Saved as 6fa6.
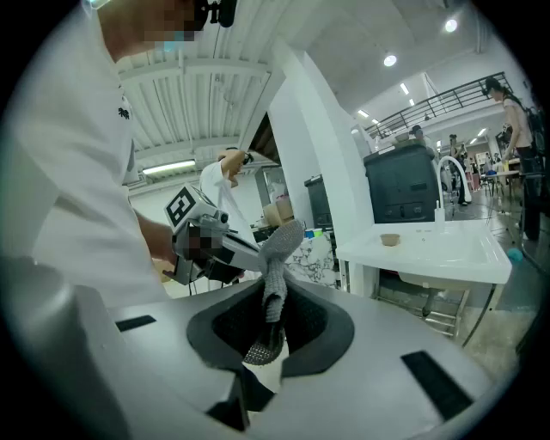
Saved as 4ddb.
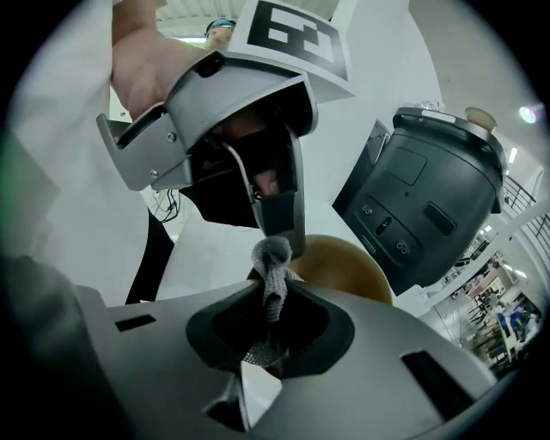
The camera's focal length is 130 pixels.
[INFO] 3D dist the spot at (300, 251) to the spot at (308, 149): 38.6 centimeters
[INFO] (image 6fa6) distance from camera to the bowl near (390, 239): 56.5 centimeters
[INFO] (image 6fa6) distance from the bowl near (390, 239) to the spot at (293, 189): 122.9 centimeters
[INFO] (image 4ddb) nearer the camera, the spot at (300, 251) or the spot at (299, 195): the spot at (299, 195)
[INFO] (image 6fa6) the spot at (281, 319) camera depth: 8.5 centimeters
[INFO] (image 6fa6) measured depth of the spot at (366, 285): 76.4 centimeters
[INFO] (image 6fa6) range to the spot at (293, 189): 162.4 centimeters
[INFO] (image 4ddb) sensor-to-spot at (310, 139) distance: 37.2 centimeters
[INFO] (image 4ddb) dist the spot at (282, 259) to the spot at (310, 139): 41.4 centimeters
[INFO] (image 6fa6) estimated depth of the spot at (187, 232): 15.0 centimeters
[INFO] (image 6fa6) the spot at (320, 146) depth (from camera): 83.1 centimeters
